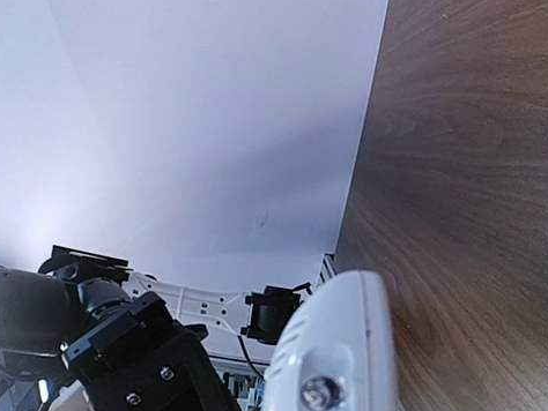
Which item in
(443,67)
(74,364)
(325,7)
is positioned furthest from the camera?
(325,7)

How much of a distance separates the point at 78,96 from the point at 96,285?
0.615 metres

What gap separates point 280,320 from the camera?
0.556 meters

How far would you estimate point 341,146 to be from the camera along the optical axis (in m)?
0.757

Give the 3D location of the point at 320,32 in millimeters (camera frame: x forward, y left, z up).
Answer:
(711, -86, 337)

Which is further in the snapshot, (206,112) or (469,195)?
(206,112)

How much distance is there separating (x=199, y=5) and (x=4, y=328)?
69.1 cm

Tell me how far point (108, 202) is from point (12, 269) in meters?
0.594

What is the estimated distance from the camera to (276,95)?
738 millimetres

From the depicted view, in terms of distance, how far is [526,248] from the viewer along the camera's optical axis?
215 mm

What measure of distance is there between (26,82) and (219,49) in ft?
1.451

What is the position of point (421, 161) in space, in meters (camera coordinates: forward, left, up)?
(0.413, -0.163, 0.050)

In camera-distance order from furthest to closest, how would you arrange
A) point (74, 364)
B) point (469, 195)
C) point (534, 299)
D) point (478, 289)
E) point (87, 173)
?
point (87, 173), point (469, 195), point (478, 289), point (534, 299), point (74, 364)

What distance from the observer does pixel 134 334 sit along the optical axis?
7.12 inches

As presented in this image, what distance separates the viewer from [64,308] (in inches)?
8.82

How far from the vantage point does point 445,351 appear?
0.287m

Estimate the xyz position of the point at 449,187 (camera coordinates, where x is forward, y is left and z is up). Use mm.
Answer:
(340, -162, 17)

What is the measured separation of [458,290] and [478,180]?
92 millimetres

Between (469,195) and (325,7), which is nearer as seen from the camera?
(469,195)

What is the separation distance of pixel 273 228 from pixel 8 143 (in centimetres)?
63.3

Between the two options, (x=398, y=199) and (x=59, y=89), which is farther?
(x=59, y=89)

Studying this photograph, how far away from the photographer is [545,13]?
212 mm

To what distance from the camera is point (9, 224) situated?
0.783 m
